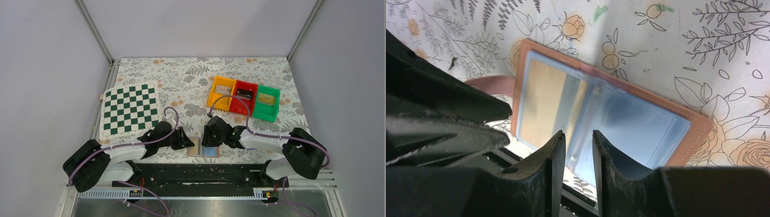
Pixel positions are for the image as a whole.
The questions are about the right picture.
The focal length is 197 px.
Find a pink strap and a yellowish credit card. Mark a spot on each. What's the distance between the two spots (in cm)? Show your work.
Pink strap: pixel (492, 83), depth ≈ 19.1 cm
Yellowish credit card: pixel (539, 102), depth ≈ 18.3 cm
Offset across the image ≈ 5.2 cm
Depth offset = 19.1 - 18.3 = 0.8 cm
Distance = sqrt(offset across the image^2 + depth offset^2) = sqrt(5.2^2 + 0.8^2) = 5.3 cm
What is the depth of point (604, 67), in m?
0.15
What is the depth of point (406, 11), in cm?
23.0
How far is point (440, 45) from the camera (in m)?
0.23
